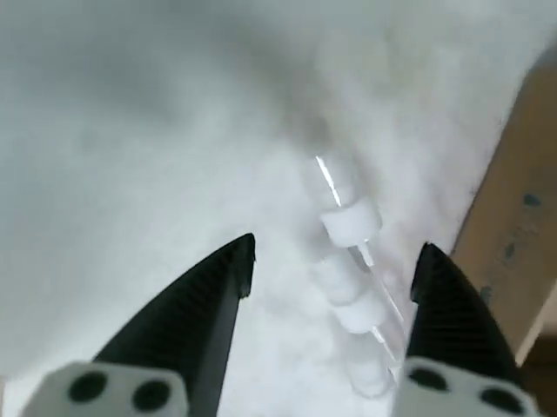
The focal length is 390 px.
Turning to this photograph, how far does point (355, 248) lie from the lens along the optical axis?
18.4 centimetres

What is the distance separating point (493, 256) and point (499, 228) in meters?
0.014

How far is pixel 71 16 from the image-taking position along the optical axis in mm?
132

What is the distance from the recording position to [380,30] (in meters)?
0.154

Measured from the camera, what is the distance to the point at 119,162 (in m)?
0.151

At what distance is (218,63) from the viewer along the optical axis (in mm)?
146

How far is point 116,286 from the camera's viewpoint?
0.168 m

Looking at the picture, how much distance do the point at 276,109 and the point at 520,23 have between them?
0.356 ft

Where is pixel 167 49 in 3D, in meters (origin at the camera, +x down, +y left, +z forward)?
(-0.057, 0.043, 0.141)

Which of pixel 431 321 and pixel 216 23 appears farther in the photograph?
pixel 216 23

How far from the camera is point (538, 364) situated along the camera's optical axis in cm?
23.1

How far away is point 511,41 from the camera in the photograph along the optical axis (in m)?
0.165

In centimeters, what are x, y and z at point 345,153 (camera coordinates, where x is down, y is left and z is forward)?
(-2.4, -2.5, 16.7)

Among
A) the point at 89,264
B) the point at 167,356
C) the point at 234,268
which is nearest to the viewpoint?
the point at 167,356

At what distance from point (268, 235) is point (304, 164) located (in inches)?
1.38

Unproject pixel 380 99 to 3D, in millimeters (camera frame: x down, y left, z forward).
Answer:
(-46, -39, 163)

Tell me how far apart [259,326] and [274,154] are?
0.084 m

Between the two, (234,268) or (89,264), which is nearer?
(234,268)

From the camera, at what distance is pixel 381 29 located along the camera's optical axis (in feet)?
0.506

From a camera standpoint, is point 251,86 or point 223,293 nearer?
point 223,293

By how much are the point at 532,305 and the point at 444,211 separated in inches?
2.06

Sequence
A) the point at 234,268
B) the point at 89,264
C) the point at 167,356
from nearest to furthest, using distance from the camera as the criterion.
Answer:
the point at 167,356
the point at 234,268
the point at 89,264
